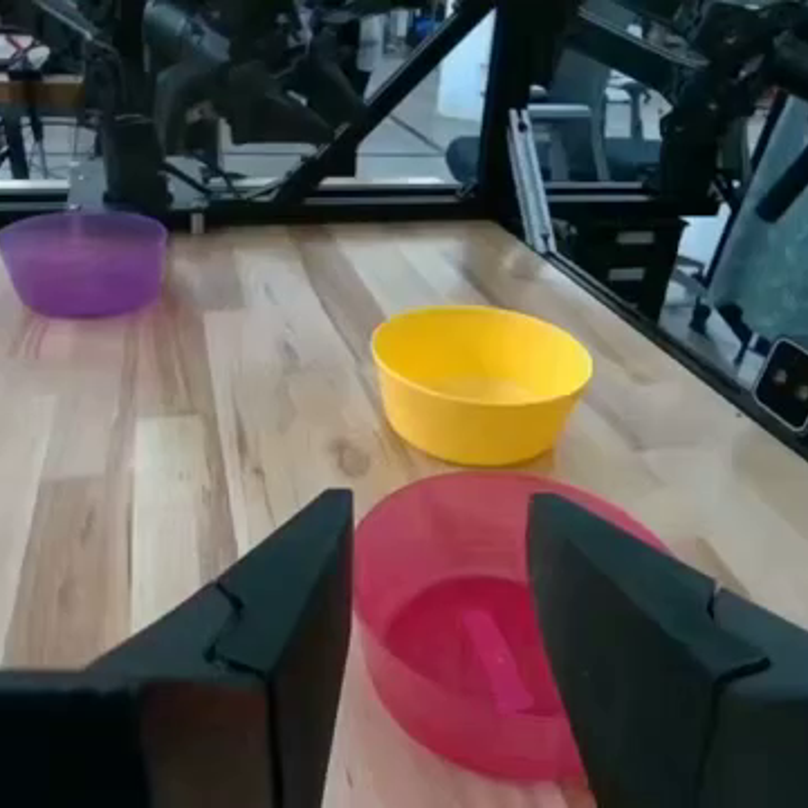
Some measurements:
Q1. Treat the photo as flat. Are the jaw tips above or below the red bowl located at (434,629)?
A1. above

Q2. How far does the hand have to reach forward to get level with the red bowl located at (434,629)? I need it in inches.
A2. 5.8

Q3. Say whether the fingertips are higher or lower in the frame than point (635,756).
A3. higher

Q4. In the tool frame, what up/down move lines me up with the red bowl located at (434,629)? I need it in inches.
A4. down: 5.0

